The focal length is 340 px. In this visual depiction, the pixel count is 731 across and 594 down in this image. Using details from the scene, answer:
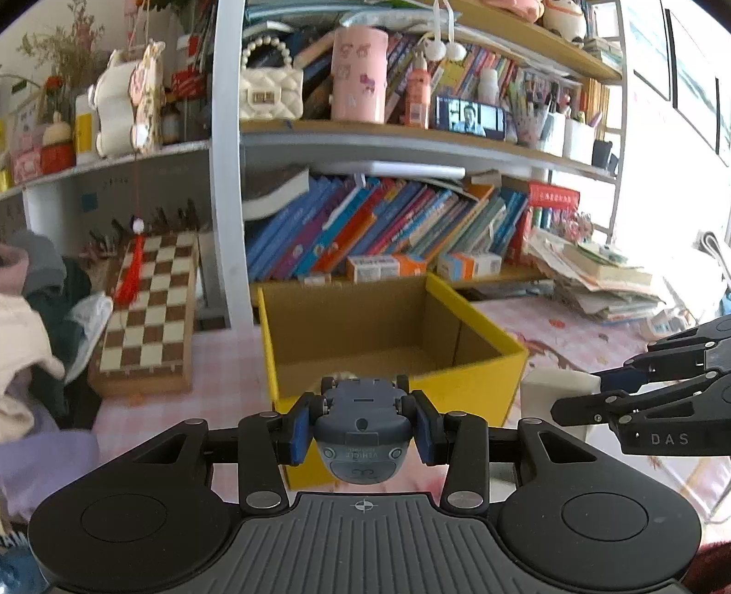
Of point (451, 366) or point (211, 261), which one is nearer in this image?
point (451, 366)

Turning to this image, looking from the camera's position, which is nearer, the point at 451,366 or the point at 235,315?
the point at 451,366

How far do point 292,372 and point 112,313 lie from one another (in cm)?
28.3

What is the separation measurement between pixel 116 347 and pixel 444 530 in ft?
1.531

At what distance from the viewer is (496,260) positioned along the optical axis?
28.32 inches

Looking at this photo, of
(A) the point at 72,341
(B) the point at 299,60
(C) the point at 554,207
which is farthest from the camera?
(C) the point at 554,207

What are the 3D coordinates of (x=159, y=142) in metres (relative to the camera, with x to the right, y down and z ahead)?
(-0.331, -0.256, 0.443)

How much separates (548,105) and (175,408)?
831 millimetres

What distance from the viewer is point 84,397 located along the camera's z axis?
0.317m

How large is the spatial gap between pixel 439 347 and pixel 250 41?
0.555m

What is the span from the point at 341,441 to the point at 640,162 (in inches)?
39.72

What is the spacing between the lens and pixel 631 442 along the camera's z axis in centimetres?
11.5

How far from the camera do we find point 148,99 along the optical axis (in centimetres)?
36.4

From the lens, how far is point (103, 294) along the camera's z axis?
1.306 ft

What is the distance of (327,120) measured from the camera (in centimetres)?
53.0

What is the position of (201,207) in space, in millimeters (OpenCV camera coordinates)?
(-333, -187, 631)

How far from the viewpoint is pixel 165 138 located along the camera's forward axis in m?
0.461

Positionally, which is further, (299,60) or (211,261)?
(211,261)

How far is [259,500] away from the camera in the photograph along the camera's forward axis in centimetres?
5.7

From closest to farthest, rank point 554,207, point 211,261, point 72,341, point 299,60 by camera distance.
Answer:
point 72,341 → point 299,60 → point 211,261 → point 554,207

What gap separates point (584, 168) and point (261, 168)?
2.501 ft

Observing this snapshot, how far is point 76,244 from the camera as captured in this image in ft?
1.843

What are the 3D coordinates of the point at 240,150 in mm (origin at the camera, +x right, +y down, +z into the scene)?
(-277, -330, 684)
